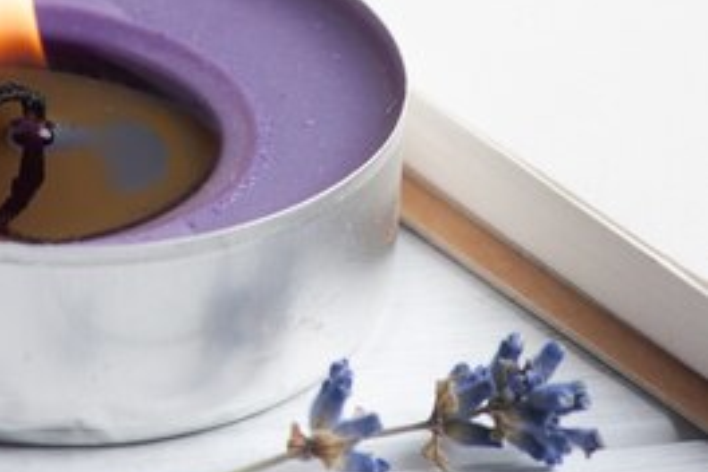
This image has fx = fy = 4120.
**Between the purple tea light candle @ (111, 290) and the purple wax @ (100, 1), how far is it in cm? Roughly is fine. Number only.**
4

